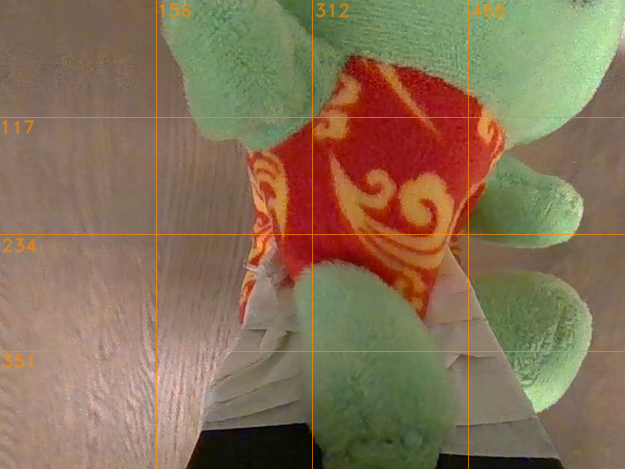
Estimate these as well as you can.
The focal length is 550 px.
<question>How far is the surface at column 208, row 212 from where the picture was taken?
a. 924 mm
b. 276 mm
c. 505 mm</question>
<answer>c. 505 mm</answer>
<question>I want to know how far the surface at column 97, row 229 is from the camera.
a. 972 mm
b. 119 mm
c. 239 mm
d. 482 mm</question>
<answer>d. 482 mm</answer>
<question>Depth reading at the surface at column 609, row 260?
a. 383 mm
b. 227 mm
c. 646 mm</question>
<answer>c. 646 mm</answer>
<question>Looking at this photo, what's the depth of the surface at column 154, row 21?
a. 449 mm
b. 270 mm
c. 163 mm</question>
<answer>a. 449 mm</answer>
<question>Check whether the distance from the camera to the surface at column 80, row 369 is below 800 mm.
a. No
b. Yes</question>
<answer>b. Yes</answer>
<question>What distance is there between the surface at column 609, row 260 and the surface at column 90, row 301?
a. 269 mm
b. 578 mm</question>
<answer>b. 578 mm</answer>
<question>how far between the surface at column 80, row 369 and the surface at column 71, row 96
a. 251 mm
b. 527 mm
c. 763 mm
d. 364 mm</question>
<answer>a. 251 mm</answer>
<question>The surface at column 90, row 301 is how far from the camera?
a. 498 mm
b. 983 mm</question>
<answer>a. 498 mm</answer>
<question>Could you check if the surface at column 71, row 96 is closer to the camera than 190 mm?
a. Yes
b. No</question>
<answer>b. No</answer>
